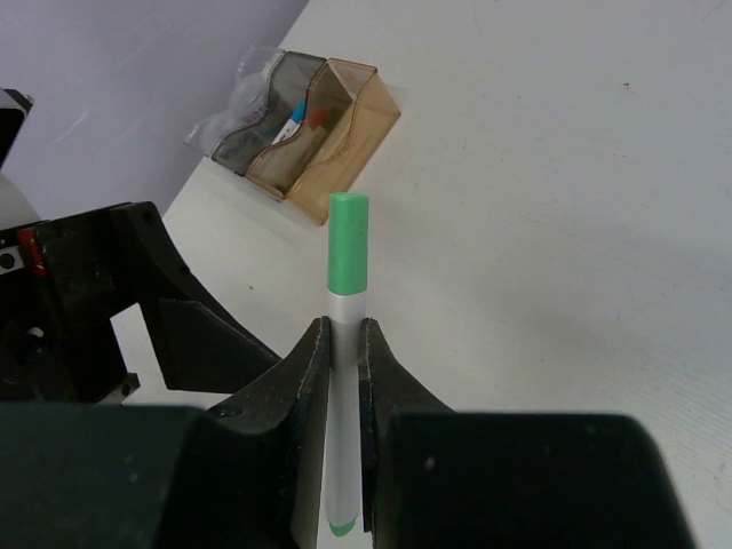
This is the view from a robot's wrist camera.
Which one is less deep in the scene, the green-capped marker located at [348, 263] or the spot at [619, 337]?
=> the green-capped marker located at [348, 263]
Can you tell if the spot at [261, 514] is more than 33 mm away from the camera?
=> yes
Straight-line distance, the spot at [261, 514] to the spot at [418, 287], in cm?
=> roughly 34.4 cm
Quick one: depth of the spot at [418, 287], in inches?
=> roughly 15.6 in
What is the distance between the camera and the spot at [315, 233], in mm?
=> roughly 487 mm
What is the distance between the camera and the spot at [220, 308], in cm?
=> roughly 22.6 cm
